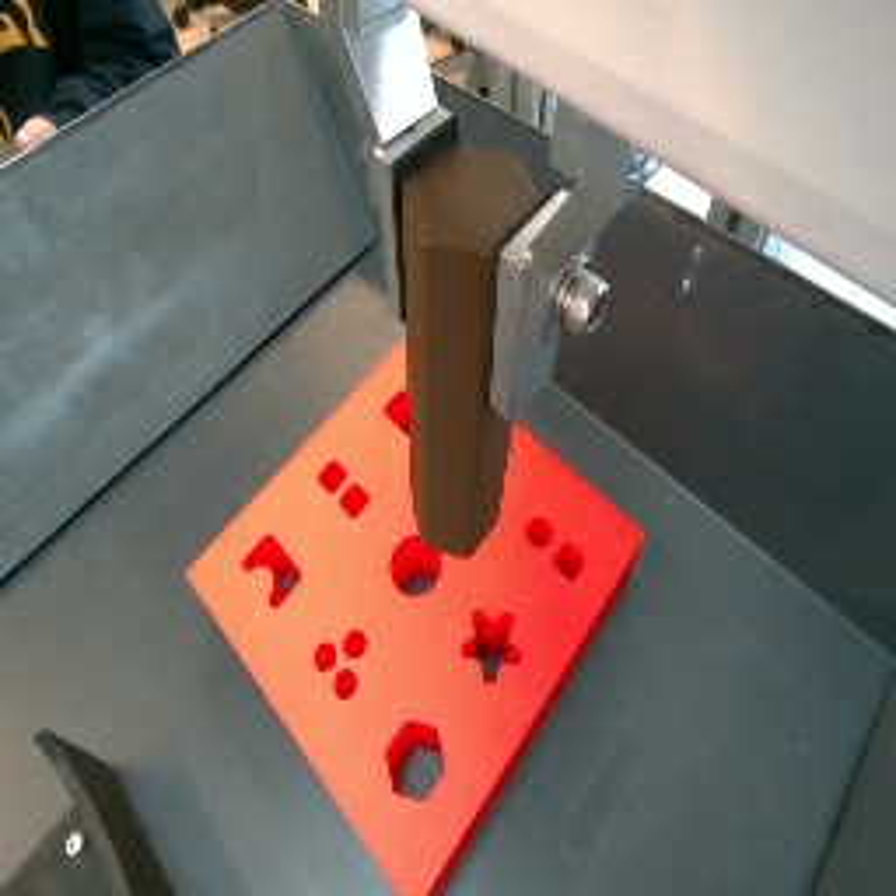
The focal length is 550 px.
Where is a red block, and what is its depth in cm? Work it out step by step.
Position in the image: (379, 652)
Opposite edges: (265, 488), (534, 723)
Apparent size = sqrt((534 - 265)^2 + (723 - 488)^2) = 357 px
Real size: about 23.0 cm
Distance = focal length * real size / apparent size = 550 * 23.0 / 357 = 35.4 cm
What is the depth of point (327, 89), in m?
0.567
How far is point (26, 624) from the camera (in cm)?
43.2
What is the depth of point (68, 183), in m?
0.477
